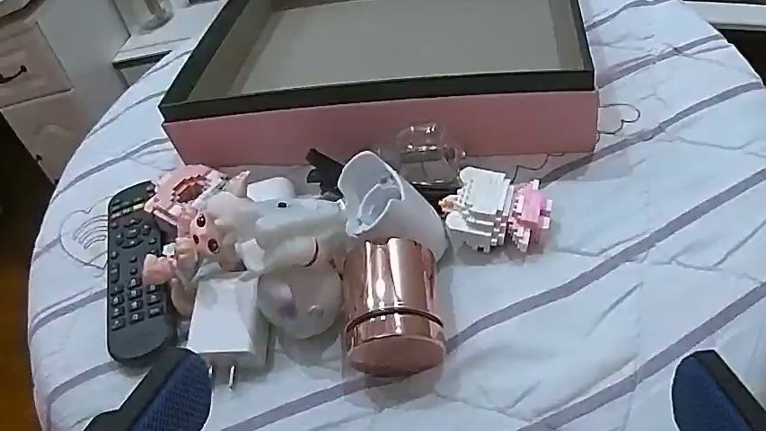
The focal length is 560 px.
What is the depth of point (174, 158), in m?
0.381
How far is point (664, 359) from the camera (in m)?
0.235
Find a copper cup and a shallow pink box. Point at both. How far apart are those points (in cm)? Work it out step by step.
Copper cup: at (391, 311), depth ≈ 23.6 cm
Shallow pink box: at (336, 47), depth ≈ 44.1 cm
Gap in the image plane ≈ 18.5 cm
Depth gap = 44.1 − 23.6 = 20.5 cm
Straight-line distance = √(gap in the image plane² + depth gap²) = √(18.5² + 20.5²) = 27.6 cm
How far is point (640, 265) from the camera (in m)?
0.271
